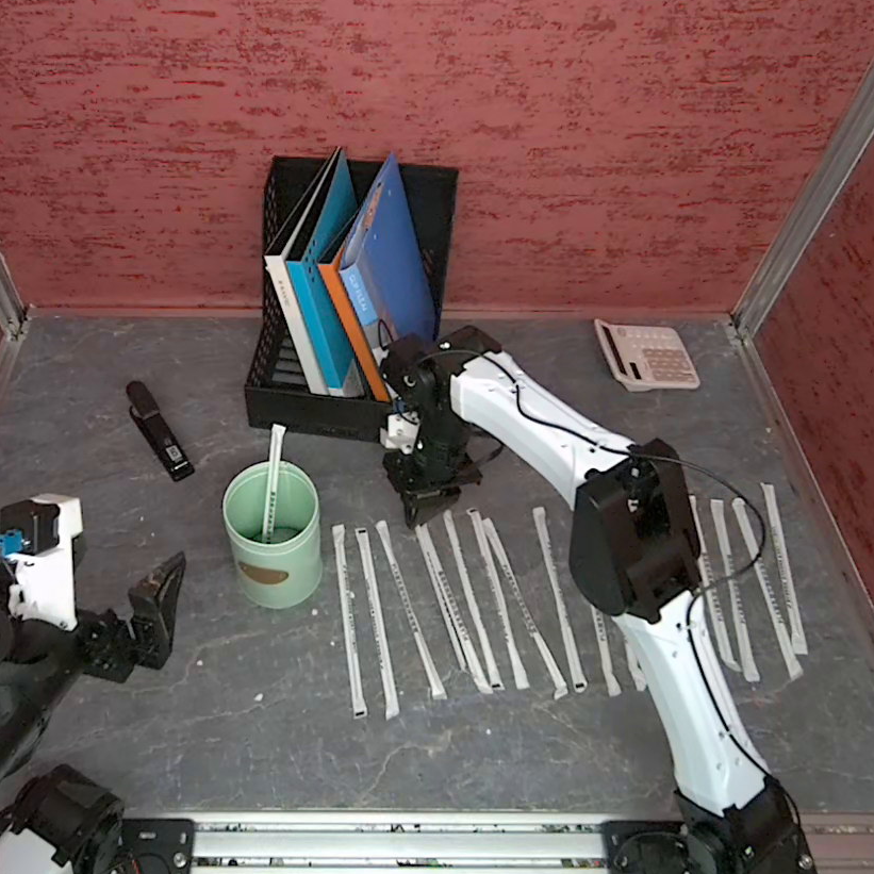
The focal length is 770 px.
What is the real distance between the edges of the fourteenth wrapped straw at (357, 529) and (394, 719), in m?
0.229
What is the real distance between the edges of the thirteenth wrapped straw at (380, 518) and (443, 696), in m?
0.228
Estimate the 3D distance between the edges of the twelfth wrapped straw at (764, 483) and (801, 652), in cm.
21.8
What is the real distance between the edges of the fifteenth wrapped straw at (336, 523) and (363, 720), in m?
0.235
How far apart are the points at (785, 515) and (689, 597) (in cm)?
46.8
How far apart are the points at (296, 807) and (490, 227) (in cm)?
78.9
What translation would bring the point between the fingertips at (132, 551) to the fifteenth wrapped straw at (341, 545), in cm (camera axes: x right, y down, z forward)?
17.3, 6.2, 32.9
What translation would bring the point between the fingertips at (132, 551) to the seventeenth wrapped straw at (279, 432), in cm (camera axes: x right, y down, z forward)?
10.5, -8.8, 20.8
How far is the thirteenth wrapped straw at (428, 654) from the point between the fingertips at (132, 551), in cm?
40.3
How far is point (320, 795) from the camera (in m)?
0.795
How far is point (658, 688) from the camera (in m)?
0.655
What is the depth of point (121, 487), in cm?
102.8
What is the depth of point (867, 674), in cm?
89.4
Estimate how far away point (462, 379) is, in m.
0.723
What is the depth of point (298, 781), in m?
0.806
